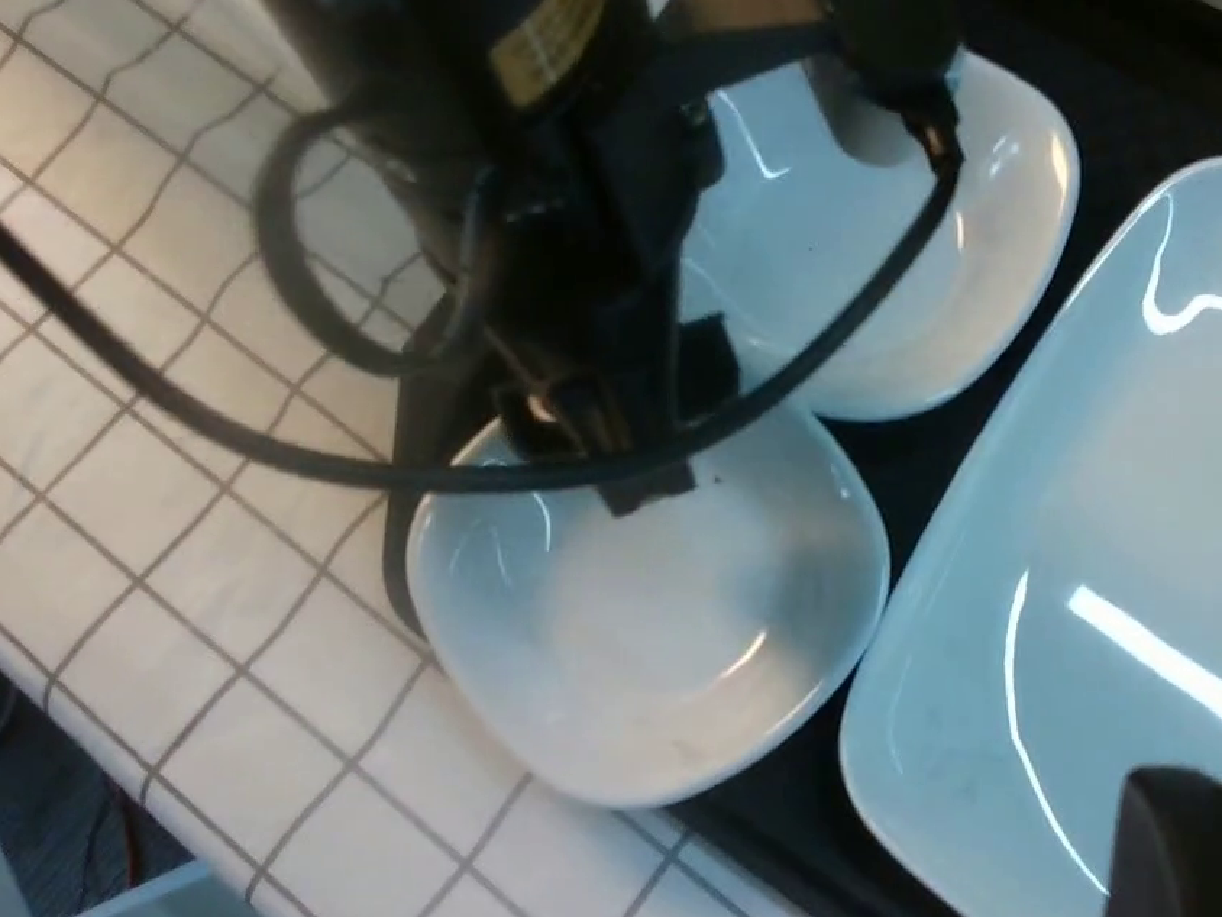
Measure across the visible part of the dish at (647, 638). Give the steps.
Real span ≈ 12.8 cm
Edges: (449, 674), (890, 565)
Span in the image = √((890 - 449)² + (674 - 565)²) = 454 px
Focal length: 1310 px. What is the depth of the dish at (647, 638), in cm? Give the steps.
Depth = focal length · real span / span in the image = 1310 · 12.8 / 454 = 36.9 cm
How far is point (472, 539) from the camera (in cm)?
38.9
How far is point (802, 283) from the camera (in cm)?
41.1
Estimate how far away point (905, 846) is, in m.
0.351
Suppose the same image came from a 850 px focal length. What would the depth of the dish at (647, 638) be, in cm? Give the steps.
Depth = focal length · real span / span in the image = 850 · 12.8 / 454 = 24.0 cm
